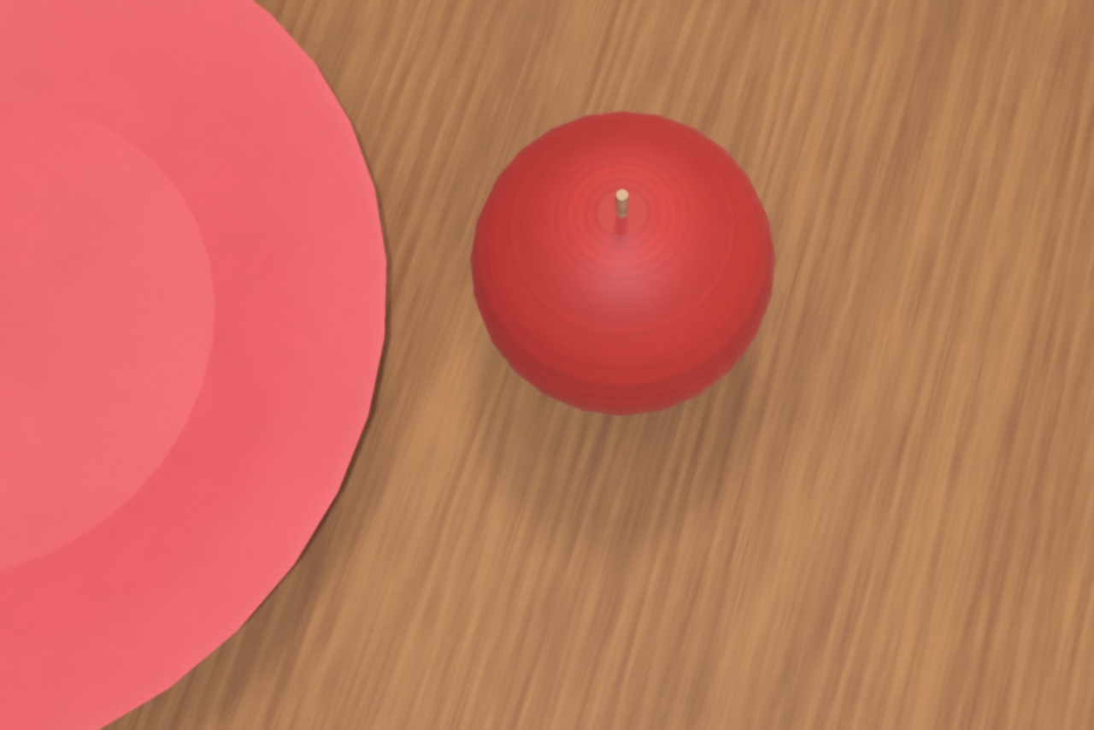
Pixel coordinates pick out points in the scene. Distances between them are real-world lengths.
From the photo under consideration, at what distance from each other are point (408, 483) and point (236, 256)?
0.078m

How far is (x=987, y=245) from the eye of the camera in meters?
0.349

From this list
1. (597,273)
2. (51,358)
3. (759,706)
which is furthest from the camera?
(51,358)

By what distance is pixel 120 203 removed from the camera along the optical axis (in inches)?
14.22

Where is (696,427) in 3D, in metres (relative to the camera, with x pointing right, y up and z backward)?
(0.039, -0.016, -0.340)

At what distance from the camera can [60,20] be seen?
36.8cm

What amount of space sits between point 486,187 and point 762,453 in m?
0.105

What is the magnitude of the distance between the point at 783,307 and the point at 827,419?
1.27 inches

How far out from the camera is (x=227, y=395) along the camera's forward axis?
0.342 metres

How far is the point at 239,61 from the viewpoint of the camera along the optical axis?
14.03 inches

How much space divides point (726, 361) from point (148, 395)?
15.5 cm

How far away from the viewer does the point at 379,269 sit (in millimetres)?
334

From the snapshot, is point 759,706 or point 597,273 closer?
point 597,273

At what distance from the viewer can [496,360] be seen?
0.348 m

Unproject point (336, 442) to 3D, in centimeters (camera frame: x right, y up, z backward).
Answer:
(-5.2, -1.9, -32.3)

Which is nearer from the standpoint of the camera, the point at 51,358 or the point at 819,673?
the point at 819,673

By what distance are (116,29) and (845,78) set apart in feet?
0.672

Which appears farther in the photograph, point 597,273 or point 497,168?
point 497,168

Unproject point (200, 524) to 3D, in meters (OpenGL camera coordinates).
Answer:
(-0.088, -0.040, -0.329)

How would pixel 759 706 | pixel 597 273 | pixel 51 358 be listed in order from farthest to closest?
1. pixel 51 358
2. pixel 759 706
3. pixel 597 273

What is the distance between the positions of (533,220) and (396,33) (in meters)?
0.114

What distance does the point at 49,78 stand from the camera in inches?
14.55

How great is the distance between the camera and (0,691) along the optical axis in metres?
0.317
